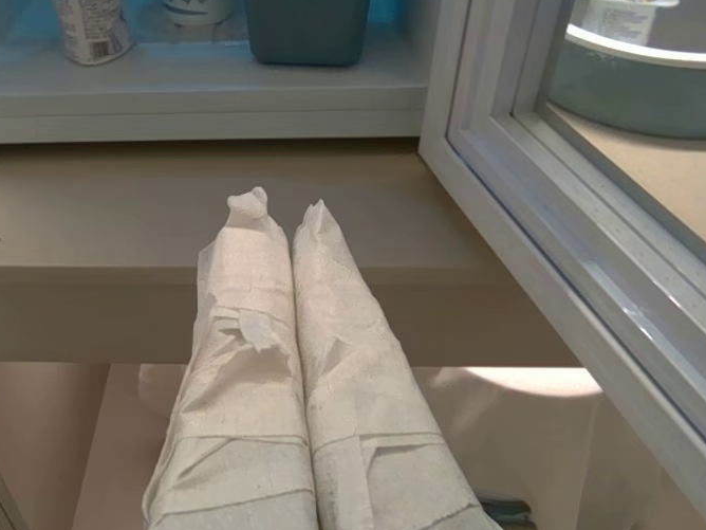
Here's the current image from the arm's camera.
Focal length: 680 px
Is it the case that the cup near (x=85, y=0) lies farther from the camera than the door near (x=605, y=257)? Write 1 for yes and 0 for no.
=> 1
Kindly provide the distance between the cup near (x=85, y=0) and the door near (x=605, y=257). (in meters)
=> Around 0.342 m.
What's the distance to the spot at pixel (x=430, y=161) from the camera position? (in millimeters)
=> Around 437 mm.
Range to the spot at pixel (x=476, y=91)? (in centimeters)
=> Around 39.5 cm.
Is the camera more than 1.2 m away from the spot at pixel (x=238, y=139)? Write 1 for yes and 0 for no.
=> 0
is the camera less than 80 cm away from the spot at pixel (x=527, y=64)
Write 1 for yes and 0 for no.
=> 1
